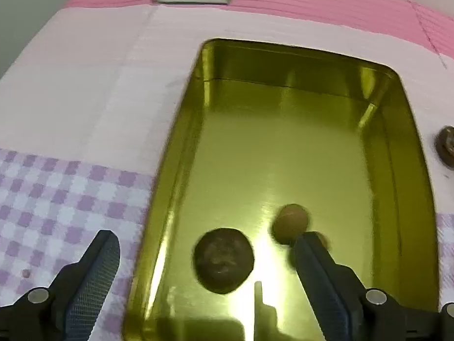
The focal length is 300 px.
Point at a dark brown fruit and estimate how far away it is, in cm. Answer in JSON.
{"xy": [222, 253], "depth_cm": 16.8}
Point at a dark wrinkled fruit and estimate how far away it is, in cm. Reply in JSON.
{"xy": [453, 143], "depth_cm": 20.7}
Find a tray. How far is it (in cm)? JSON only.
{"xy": [273, 125], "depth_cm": 24.4}
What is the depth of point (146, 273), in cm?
15.9
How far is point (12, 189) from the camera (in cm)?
21.9
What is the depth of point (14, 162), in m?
0.235
